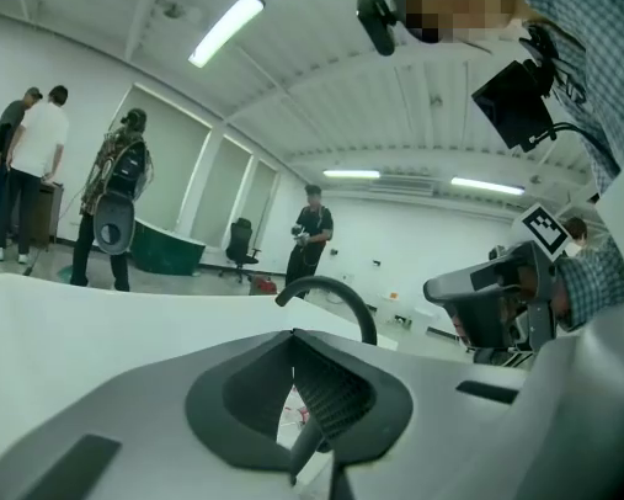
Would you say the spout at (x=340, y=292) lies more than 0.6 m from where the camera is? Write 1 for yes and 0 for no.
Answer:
0
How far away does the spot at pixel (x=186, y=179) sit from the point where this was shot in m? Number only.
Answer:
2.62
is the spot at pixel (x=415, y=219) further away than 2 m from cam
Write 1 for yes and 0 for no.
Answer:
1
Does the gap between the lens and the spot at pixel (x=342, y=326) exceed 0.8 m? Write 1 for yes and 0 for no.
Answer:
1
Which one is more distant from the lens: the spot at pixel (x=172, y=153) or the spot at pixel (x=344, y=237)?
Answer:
spot at pixel (x=344, y=237)
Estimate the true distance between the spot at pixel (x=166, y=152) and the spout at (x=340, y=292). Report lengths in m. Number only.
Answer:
3.46
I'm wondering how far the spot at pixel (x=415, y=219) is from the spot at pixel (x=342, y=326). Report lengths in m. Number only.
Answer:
3.77
